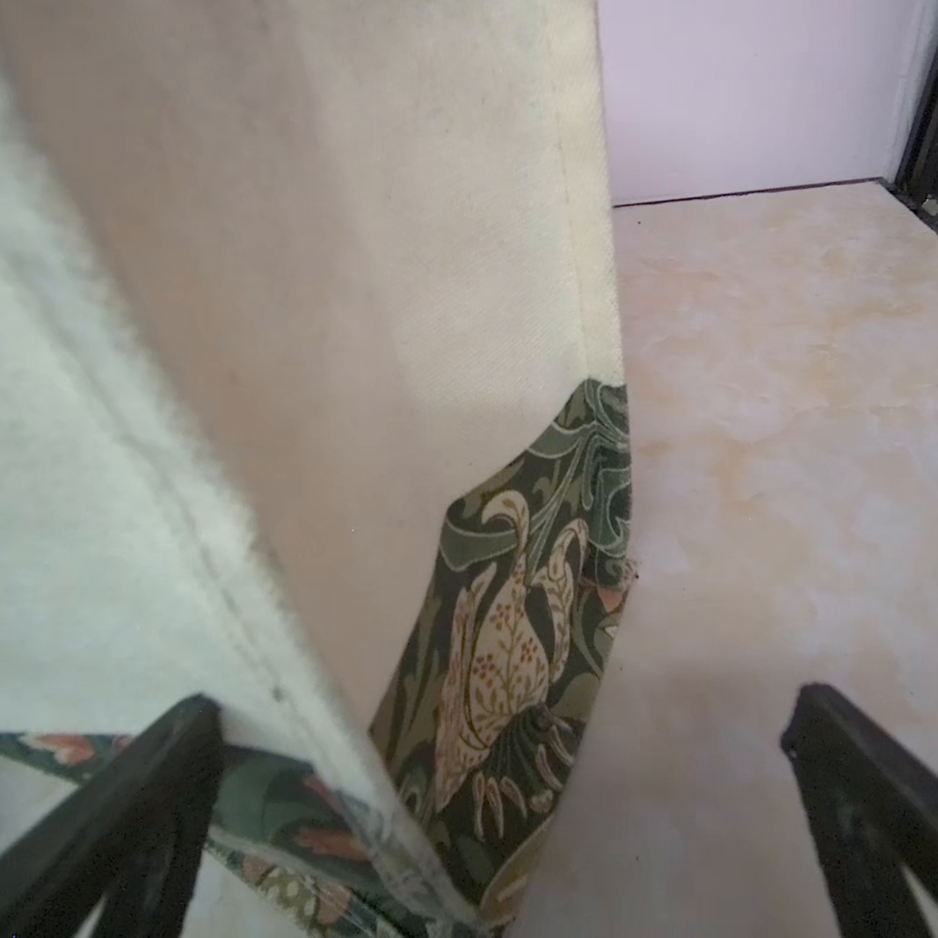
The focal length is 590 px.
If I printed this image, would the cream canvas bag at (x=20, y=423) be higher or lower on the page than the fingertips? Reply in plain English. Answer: The cream canvas bag at (x=20, y=423) is higher in the image.
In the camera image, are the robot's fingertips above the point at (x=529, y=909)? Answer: Yes.
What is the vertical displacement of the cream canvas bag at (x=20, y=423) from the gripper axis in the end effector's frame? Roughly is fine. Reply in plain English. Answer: Just 6 cm up.
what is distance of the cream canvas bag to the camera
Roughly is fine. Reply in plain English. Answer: I'd say 6 cm.
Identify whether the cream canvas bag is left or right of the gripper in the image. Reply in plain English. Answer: Left for the cream canvas bag.
